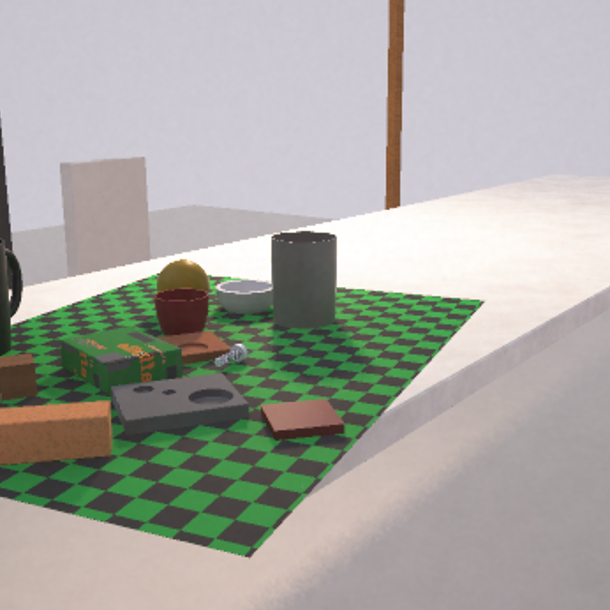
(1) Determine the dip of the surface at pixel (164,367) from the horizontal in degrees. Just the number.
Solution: 90
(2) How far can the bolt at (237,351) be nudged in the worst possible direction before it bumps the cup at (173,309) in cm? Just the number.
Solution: 8.0
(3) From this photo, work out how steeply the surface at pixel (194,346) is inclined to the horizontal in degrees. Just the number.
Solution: 2
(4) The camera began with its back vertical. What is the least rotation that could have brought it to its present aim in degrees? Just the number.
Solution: 14
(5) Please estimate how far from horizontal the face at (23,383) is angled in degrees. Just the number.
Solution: 90
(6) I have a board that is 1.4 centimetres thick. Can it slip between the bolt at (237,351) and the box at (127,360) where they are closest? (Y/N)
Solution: Y.
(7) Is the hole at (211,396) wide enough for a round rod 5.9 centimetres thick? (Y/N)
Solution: N.
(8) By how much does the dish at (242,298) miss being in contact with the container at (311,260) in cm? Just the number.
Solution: 1.4
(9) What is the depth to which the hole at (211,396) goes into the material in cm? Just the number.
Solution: 0.6
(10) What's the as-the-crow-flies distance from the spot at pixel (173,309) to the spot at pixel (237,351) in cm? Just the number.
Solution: 10.0
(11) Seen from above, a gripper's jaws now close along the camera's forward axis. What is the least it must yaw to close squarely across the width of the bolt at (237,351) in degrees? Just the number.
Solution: 60
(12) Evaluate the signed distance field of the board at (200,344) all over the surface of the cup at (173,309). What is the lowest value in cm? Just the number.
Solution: 1.1
